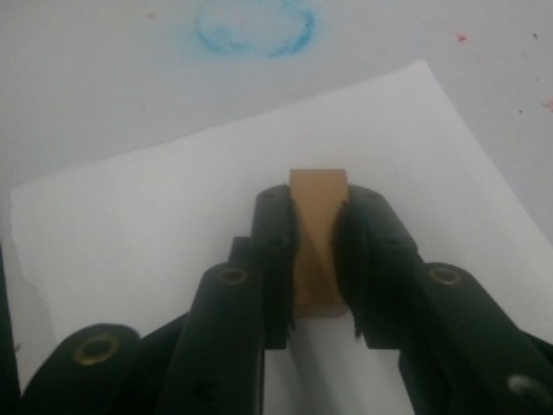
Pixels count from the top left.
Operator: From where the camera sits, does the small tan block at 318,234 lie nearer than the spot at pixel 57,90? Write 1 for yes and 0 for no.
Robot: 1
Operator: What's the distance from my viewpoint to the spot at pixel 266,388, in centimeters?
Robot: I'd estimate 9.9 cm.
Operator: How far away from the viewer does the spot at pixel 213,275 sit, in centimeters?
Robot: Close to 7.3 cm.
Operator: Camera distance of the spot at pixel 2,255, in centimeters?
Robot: About 11.5 cm from the camera.
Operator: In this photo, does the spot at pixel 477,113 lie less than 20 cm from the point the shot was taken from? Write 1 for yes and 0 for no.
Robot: 1
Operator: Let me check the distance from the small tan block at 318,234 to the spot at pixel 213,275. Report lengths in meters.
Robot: ~0.033 m
